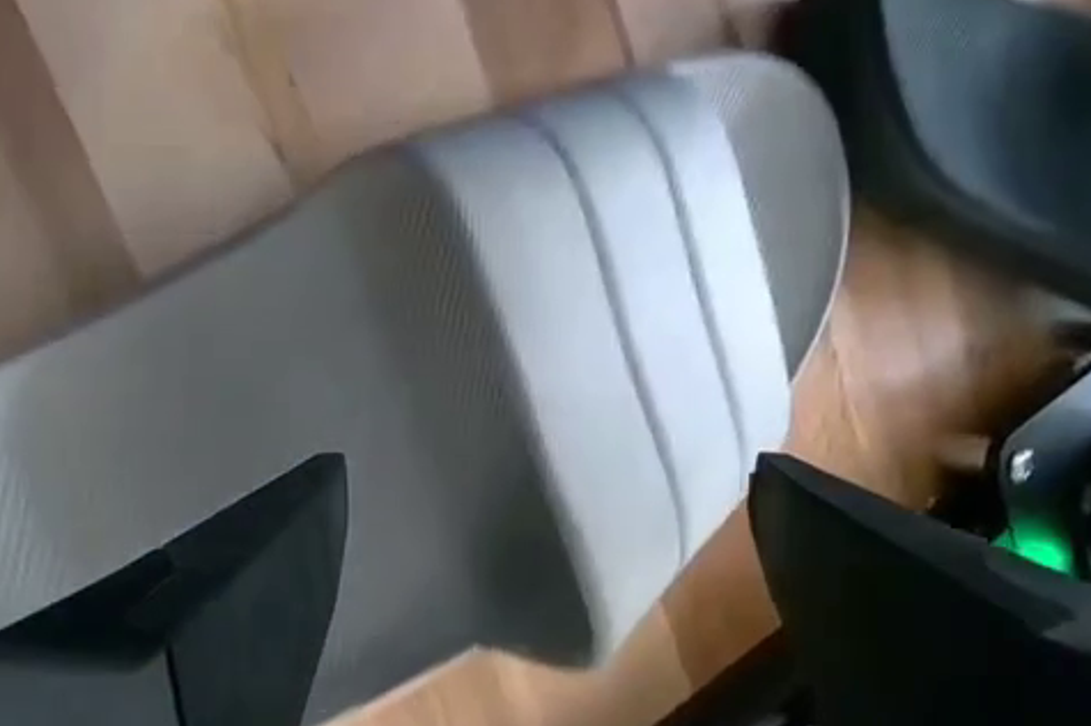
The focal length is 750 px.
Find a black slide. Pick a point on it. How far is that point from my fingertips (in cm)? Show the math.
Where the fingertips would meet: at (541, 482), depth ≈ 10.9 cm
Black slide: at (1020, 116), depth ≈ 23.3 cm
Ahead = object depth − fingertip depth = 23.3 − 10.9 = 12.4 cm
Right of the fingertips ≈ 16.4 cm
Down from the fingertips ≈ -9.4 cm
Distance = √(ahead² + right² + down²) = √(12.4² + 16.4² + (-9.4)²) = 22.6 cm
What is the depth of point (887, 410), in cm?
25.5
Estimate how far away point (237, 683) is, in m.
0.070
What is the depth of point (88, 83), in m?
0.145
